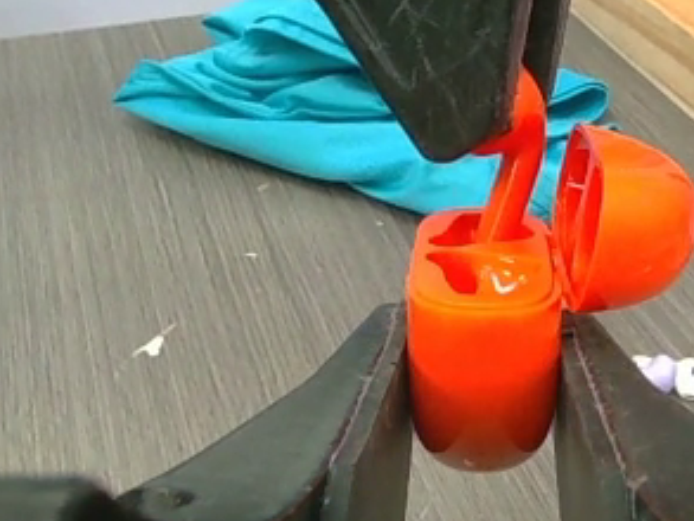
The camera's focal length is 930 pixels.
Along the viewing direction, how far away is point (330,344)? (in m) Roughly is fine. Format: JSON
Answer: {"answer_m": 0.41}
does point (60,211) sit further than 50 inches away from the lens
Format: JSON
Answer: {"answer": false}
